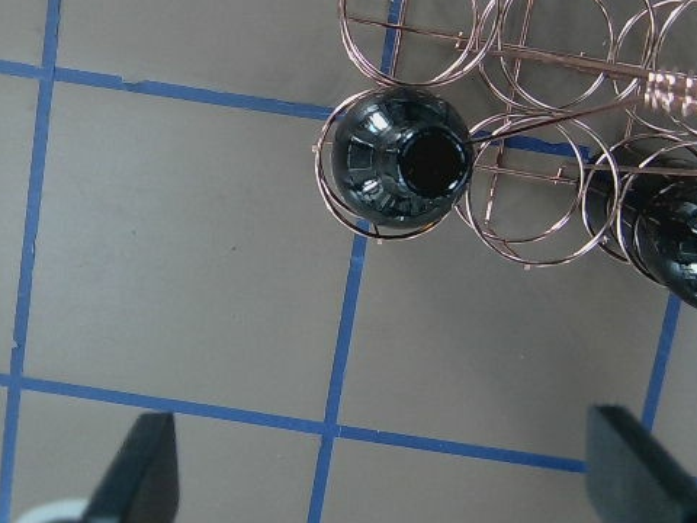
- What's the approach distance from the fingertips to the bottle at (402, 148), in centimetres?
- approx. 8.4 centimetres
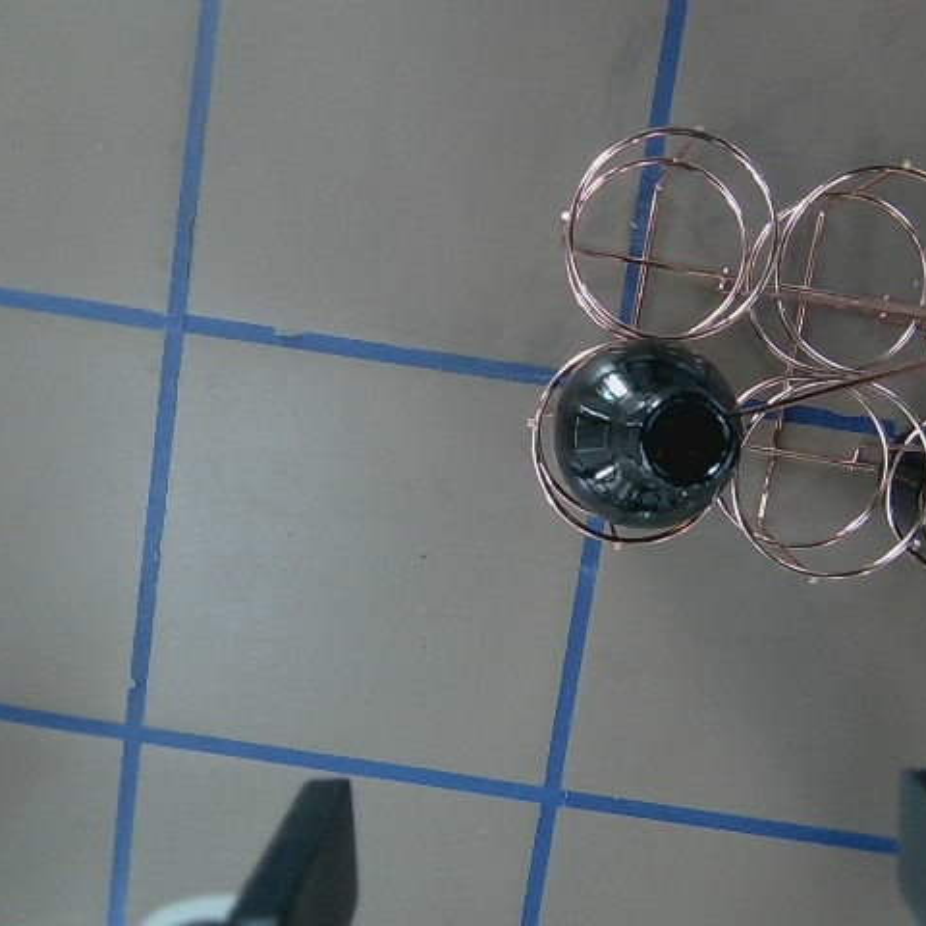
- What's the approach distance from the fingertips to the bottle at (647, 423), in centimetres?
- approx. 8.4 centimetres
